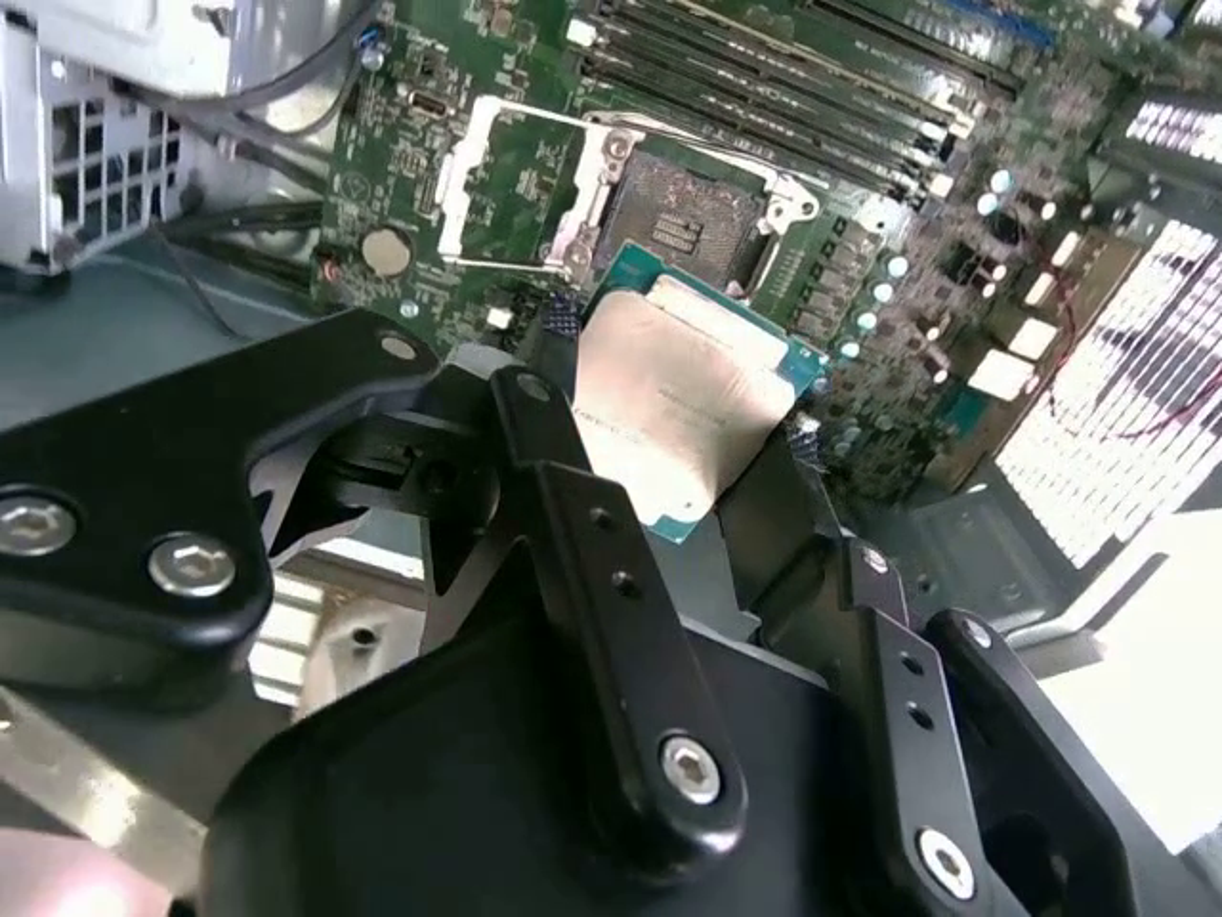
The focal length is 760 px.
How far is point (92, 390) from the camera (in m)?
0.25
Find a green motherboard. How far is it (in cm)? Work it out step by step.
Location: (863, 167)
Opposite edges: (383, 46), (1038, 268)
Span in the image = sqrt((1038 - 383)^2 + (268 - 46)^2) = 692 px
Actual span: about 27.9 cm
Depth = focal length * actual span / span in the image = 760 * 27.9 / 692 = 30.6 cm
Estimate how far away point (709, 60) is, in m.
0.28
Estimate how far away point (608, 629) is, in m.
0.07
